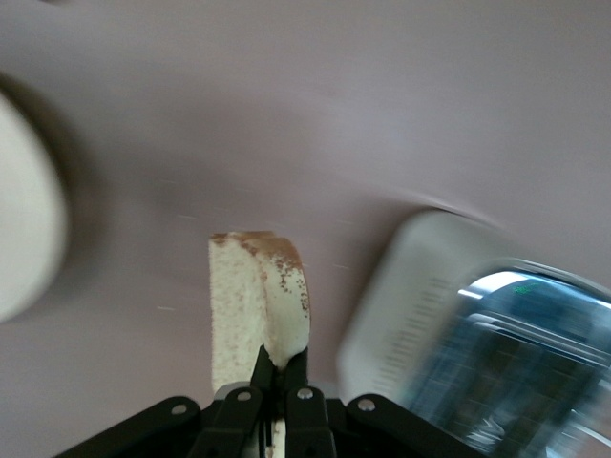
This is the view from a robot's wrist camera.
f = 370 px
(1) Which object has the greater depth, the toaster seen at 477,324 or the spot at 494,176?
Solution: I think the spot at 494,176.
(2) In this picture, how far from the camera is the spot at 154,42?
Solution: 36.5 cm or so.
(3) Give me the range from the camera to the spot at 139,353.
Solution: 46.4 cm.
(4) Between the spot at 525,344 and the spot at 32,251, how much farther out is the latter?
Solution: About 13.0 cm further away.
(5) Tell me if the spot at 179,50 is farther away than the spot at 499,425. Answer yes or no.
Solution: Yes
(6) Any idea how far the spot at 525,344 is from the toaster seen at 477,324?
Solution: Approximately 4.3 cm.
